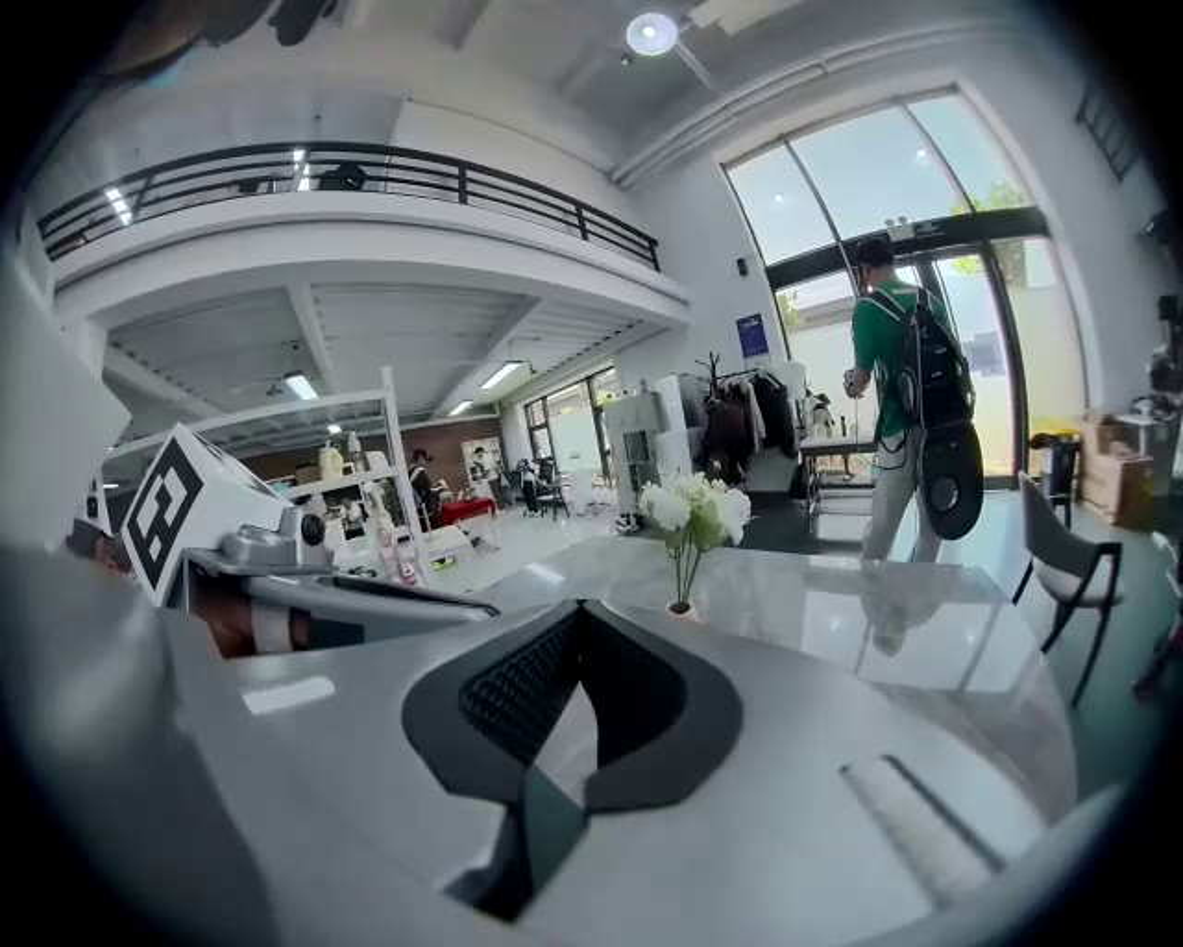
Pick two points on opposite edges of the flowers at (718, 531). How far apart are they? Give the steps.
True size ~ 10.5 cm
Opposite edges: (666, 548), (747, 522)
Size in pixels = sqrt((747 - 666)**2 + (548 - 522)**2) = 85 px
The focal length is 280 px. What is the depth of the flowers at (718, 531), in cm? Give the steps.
Depth = focal length * true size / size in pixels = 280 * 10.5 / 85 = 34.6 cm
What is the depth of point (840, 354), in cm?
233.4
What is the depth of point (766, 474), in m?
2.850
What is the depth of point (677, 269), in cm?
323.1
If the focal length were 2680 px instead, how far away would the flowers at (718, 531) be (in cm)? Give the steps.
Depth = focal length * true size / size in pixels = 2680 * 10.5 / 85 = 331.1 cm
